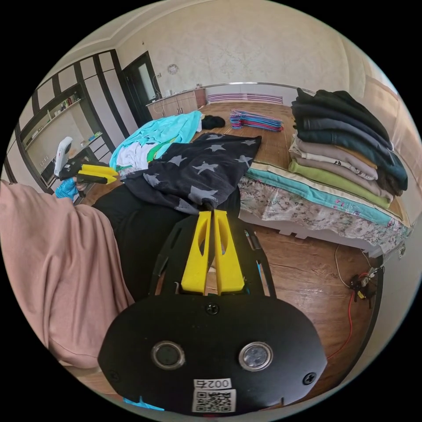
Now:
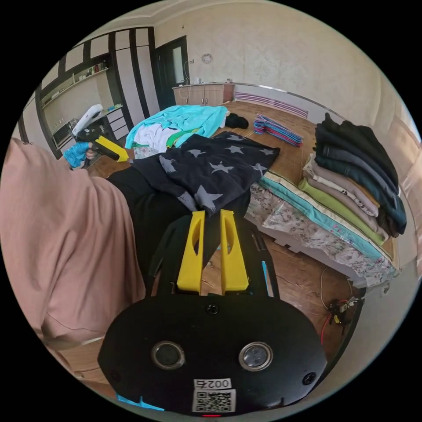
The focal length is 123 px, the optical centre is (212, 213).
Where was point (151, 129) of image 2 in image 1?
[131, 149]
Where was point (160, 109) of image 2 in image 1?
[138, 128]
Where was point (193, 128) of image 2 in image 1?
[170, 138]
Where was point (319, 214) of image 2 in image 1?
[317, 193]
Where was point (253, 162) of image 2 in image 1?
[237, 155]
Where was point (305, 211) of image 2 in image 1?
[302, 193]
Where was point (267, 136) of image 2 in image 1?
[246, 129]
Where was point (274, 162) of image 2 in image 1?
[258, 151]
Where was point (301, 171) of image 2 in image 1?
[288, 153]
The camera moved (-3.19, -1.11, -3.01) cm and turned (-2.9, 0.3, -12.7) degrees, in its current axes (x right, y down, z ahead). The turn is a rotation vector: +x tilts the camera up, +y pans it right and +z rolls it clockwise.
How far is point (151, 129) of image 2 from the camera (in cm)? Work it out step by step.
Match in image 1: (131, 149)
Lens distortion: too large to triangulate
Estimated depth ≈ 70.7 cm
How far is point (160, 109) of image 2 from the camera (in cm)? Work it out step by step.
Match in image 1: (138, 128)
Lens distortion: too large to triangulate
Estimated depth ≈ 266.7 cm
